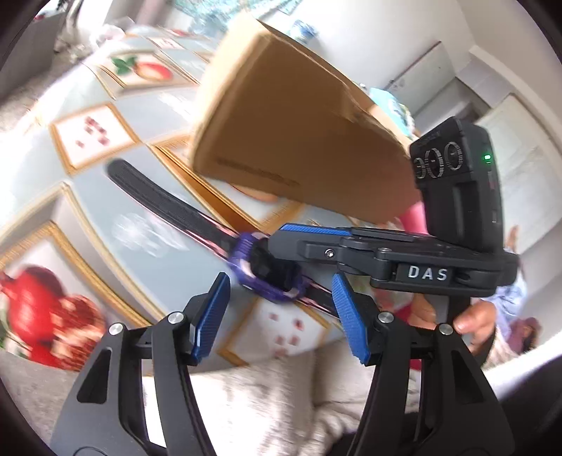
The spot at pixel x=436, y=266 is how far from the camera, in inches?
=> 2.8 inches
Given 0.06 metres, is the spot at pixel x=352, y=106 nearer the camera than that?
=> no
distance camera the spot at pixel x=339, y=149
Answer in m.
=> 0.158 metres
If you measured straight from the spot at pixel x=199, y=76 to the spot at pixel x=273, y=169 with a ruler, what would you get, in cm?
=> 19.8 centimetres
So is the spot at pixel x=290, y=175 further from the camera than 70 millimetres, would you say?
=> yes
